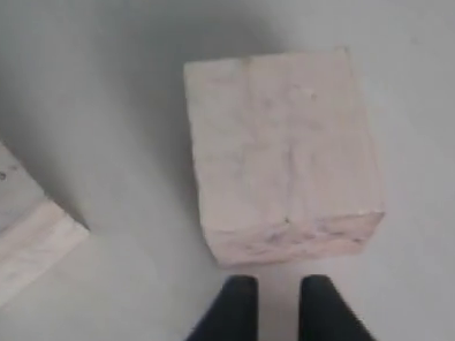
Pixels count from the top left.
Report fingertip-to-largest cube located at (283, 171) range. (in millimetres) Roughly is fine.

114

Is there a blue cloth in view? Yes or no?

no

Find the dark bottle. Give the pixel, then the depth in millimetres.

not found

